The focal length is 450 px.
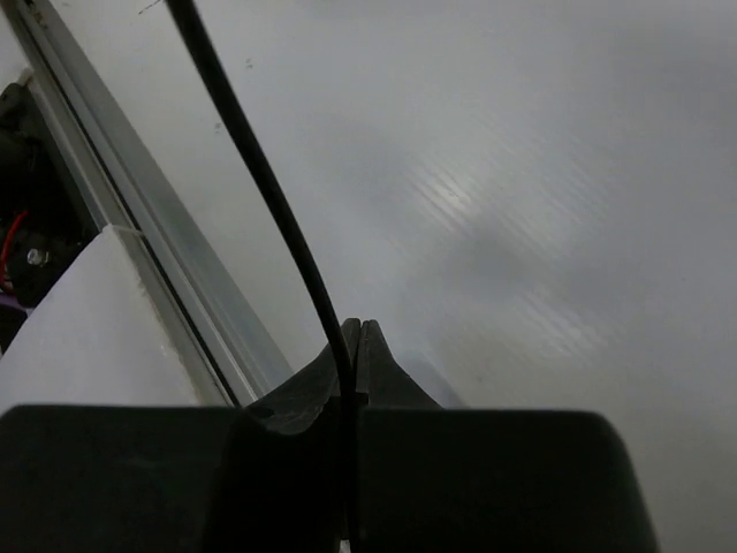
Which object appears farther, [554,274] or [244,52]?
[244,52]

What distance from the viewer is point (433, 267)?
0.184 meters

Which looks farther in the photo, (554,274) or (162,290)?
(162,290)

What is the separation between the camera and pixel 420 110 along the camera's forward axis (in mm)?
204

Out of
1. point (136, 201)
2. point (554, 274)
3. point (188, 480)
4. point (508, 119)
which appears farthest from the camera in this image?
point (136, 201)

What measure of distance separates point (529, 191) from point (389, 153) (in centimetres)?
6.6

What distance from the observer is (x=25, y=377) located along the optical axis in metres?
0.273

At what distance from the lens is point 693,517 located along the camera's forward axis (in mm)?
131

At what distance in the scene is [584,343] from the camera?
154 mm

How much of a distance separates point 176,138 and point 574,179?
228 millimetres

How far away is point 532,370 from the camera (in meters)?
0.159

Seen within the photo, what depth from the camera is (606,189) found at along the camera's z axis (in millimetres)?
163

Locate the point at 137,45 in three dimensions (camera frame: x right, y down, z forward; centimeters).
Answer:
(-17.1, -16.2, 31.8)

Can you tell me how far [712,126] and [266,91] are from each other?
0.682 feet

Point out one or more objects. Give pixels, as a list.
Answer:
- cable (248, 161)

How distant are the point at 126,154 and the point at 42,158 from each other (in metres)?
0.071

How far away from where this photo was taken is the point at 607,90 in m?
0.171

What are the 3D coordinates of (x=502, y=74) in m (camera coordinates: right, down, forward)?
(0.053, -0.085, 0.191)
